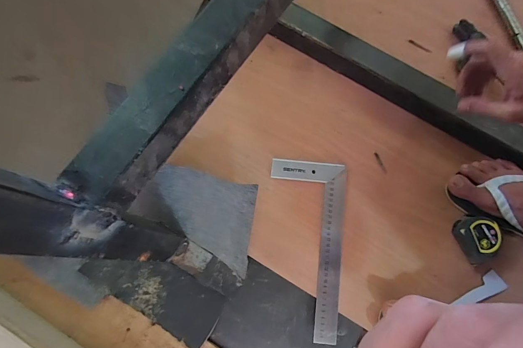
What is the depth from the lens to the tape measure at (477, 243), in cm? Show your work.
Edges: (463, 216), (490, 259)
Physical size across the line of sight ≈ 8.7 cm
Apparent size = sqrt((490 - 463)^2 + (259 - 216)^2) = 51 px
Focal length ≈ 310 px
Distance from the camera = focal length * physical size / apparent size = 310 * 8.7 / 51 = 52.9 cm
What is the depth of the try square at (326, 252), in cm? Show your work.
Edges: (325, 162), (315, 344)
Physical size across the line of sight ≈ 31.7 cm
Apparent size = sqrt((325 - 315)^2 + (344 - 162)^2) = 182 px
Distance from the camera = focal length * physical size / apparent size = 310 * 31.7 / 182 = 54.0 cm
